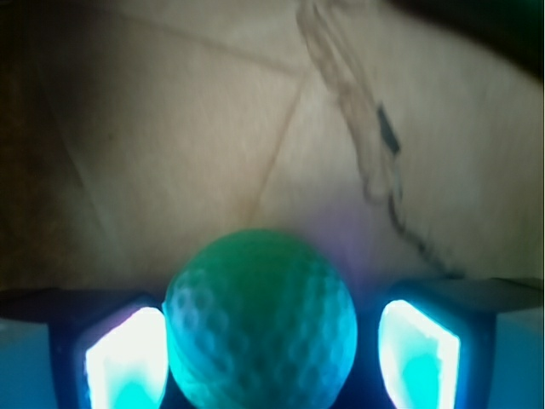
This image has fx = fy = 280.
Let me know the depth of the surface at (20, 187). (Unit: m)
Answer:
~0.101 metres.
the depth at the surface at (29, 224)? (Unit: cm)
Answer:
~10.3 centimetres.
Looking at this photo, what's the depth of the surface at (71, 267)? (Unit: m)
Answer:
~0.103 metres.
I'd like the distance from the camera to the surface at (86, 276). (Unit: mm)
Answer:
~103 millimetres.
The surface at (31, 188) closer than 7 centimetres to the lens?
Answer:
No.
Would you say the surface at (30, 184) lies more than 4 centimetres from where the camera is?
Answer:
Yes.
